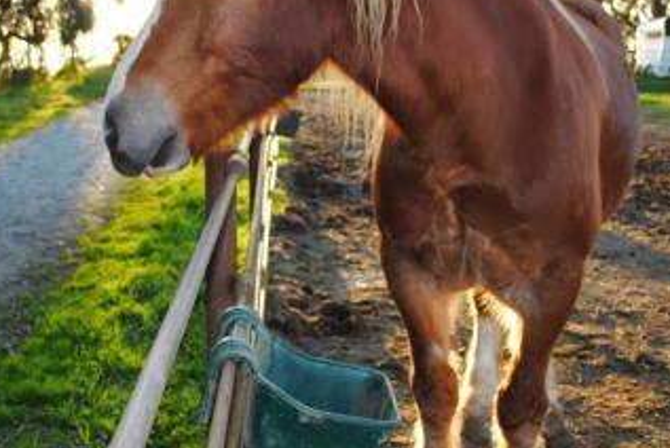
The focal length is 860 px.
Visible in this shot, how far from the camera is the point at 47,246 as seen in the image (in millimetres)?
7225

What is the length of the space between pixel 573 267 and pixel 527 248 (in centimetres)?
22

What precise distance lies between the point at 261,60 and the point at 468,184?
2.64ft

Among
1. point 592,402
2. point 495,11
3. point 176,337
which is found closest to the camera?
point 176,337

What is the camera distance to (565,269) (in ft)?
9.41

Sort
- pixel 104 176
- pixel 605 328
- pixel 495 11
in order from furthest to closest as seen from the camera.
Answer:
pixel 104 176
pixel 605 328
pixel 495 11

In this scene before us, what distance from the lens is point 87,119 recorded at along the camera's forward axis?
55.6ft

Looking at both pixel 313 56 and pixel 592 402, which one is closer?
pixel 313 56

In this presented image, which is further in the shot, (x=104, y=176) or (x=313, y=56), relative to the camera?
(x=104, y=176)

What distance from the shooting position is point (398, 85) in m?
2.45

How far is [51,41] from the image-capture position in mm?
25336

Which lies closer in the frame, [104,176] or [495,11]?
[495,11]

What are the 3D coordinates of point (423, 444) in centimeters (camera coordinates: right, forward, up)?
(32, 322, -80)

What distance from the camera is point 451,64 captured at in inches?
97.0

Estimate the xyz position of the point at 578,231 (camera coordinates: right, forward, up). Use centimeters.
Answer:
(78, 285, -2)

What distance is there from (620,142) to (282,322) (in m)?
2.07

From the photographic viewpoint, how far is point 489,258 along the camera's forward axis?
2.82 m

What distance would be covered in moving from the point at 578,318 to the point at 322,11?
382 centimetres

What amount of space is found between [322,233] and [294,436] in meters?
5.35

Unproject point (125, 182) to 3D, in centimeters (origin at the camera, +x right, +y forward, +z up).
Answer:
(-260, 1047, 51)

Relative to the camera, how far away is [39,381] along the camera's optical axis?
168 inches

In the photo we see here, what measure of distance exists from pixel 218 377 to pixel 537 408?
1.45m

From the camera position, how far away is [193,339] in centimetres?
472
